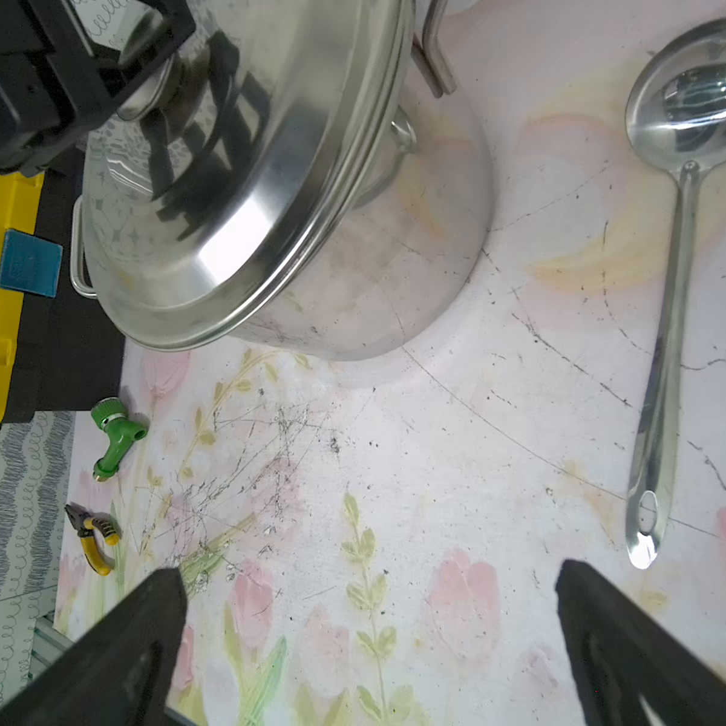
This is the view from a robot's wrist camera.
Operator: My hand camera: how far up or down to the pot located at column 284, row 215 from my aim? Answer in a sentence.
Robot: The up/down offset of the pot located at column 284, row 215 from the tool axis, in the tool frame, is 5.8 cm up.
Operator: How far do I shift left or right to line up with the pot located at column 284, row 215? Answer in a sentence.
Robot: The side-to-side move that centers the gripper on the pot located at column 284, row 215 is 3.9 cm to the left.
Operator: Along the approach axis only, how far from the fingertips to the pot located at column 284, row 215? Answer in a sentence.
Robot: Moving straight along its axis, the tool tip reaches the level of the pot located at column 284, row 215 after 12.9 cm.
Operator: which direction should the robot hand go, and how much, to face the spoon located at column 716, row 84 straight on
Answer in a sentence.
Robot: The sideways and vertical offset from the gripper's axis to the spoon located at column 716, row 84 is 18.5 cm to the right and 11.2 cm up.
Operator: Forward gap along the approach axis between gripper tips and the spoon located at column 716, row 84? Answer in a sentence.
Robot: The approach-axis offset between the TCP and the spoon located at column 716, row 84 is 19.3 cm.
